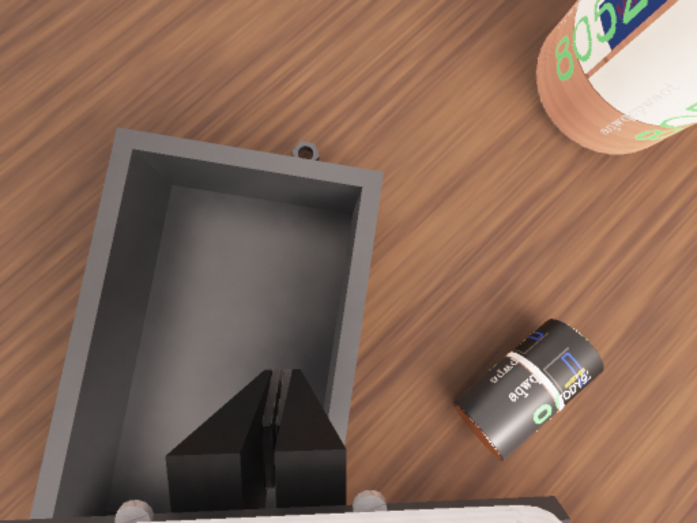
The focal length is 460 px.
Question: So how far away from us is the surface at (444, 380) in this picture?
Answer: about 7.2 inches

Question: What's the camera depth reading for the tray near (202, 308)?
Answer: about 6.9 inches

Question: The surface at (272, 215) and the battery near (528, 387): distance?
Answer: about 4.5 inches

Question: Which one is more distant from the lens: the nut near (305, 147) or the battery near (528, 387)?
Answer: the nut

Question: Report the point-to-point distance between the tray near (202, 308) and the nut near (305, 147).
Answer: about 3.0 inches

